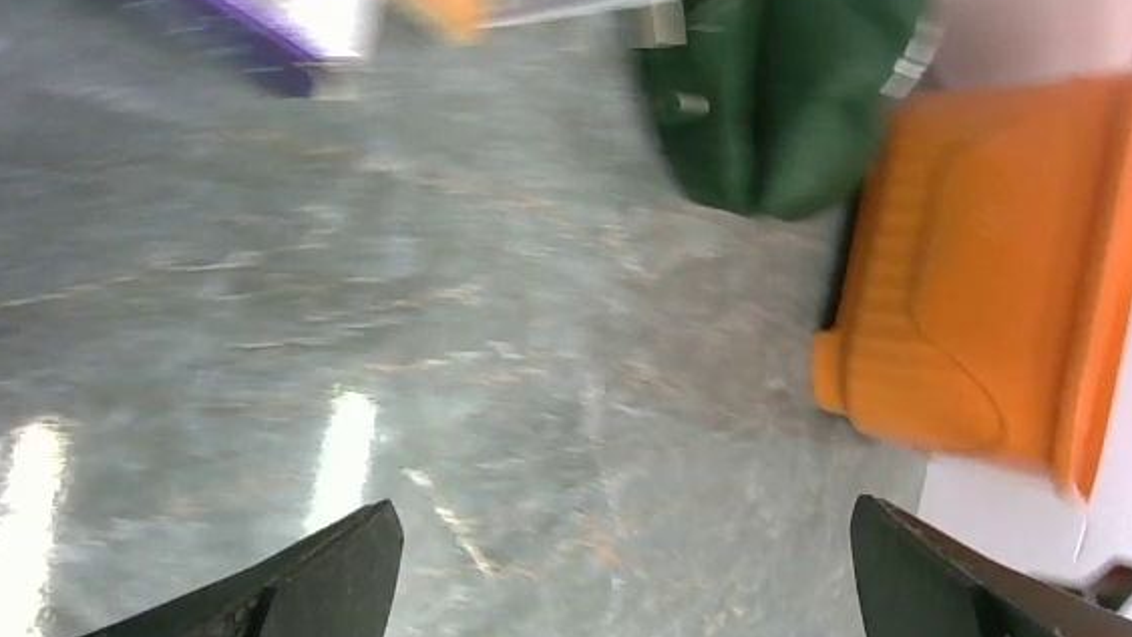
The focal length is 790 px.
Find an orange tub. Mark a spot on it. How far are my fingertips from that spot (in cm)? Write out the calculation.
Where the fingertips would meet: at (623, 519), depth ≈ 14.9 cm
Orange tub: at (976, 342), depth ≈ 46.7 cm
Ahead = object depth − fingertip depth = 46.7 − 14.9 = 31.8 cm
Right of the fingertips ≈ 20.6 cm
Down from the fingertips ≈ -6.5 cm
Distance = √(ahead² + right² + down²) = √(31.8² + 20.6² + (-6.5)²) = 38.4 cm
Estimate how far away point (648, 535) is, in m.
0.401
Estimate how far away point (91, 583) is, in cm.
18.7
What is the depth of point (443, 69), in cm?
24.5
